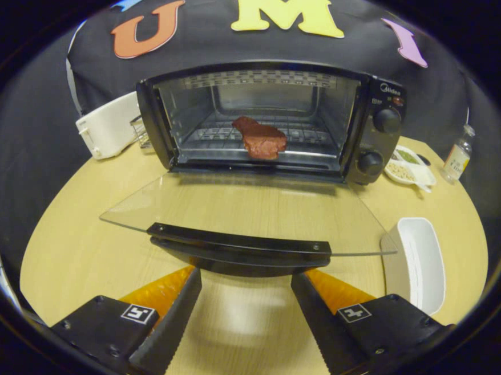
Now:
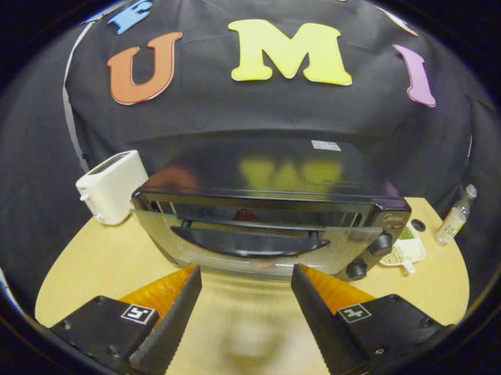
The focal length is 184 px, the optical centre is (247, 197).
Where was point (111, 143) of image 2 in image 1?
[111, 93]
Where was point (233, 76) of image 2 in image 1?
[233, 27]
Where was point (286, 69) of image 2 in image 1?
[281, 22]
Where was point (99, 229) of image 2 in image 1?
[94, 166]
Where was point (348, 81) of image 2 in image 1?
[341, 35]
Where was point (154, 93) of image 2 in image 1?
[157, 45]
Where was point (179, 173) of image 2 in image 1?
hidden
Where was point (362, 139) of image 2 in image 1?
hidden
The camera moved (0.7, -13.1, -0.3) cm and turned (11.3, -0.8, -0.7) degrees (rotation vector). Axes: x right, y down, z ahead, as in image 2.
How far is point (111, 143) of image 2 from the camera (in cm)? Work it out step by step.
Same point in image 1: (111, 93)
Lens distortion: too large to triangulate
Depth by eye ≈ 52.8 cm
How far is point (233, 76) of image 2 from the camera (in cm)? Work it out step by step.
Same point in image 1: (233, 27)
Lens distortion: too large to triangulate
Depth by eye ≈ 40.7 cm
